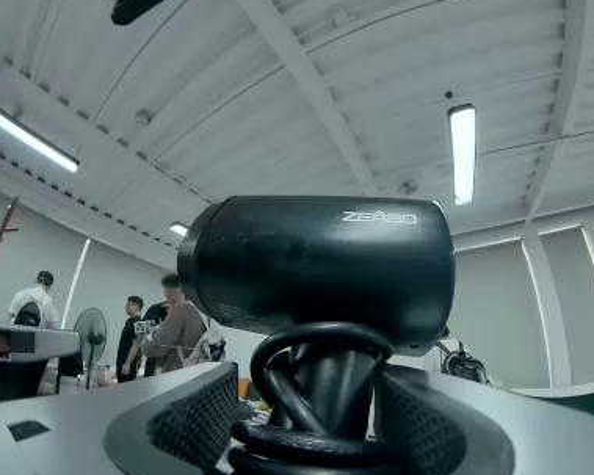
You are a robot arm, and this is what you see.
Input: Compute the depth of the spot at pixel 243,129 in camera coordinates. (Unit: feet) Leave out the unit.
Output: 7.0
Input: Compute the depth of the spot at pixel 85,279 in camera coordinates. (Unit: feet) Leave out the unit.
Output: 11.1
Input: The spot at pixel 243,129 to the spot at pixel 463,253, how far? (Unit: feet) Leave out the unit.
Output: 11.6
Input: Could you tell me how far apart the spot at pixel 372,138 and the spot at pixel 513,265 really are? (Unit: feet) Leave out the unit.
Output: 9.4
Input: How far does the spot at pixel 248,340 lie from the point of view of this shot? (Unit: feet) Leave out the unit.
Output: 14.9
Input: distance camera the spot at pixel 513,265
(Unit: feet) Leave out the unit.
Output: 9.1
